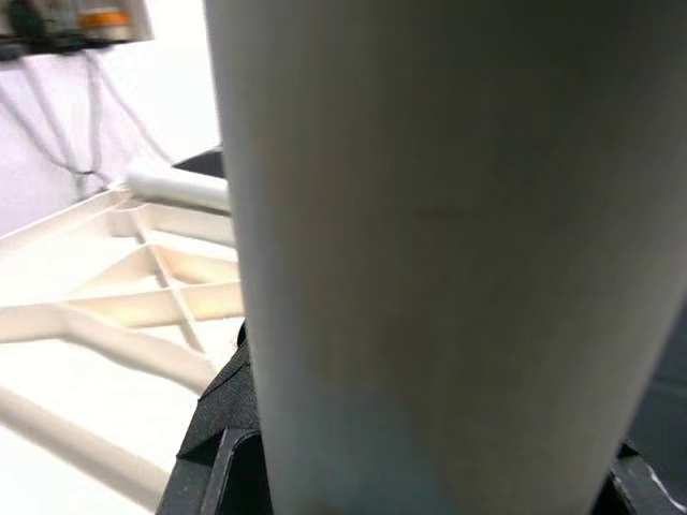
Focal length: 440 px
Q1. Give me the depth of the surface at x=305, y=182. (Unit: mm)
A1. 43

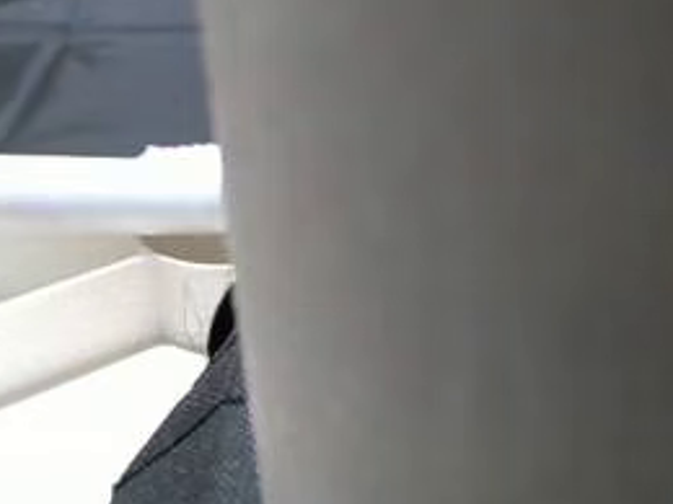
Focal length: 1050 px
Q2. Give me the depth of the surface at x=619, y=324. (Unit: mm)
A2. 47

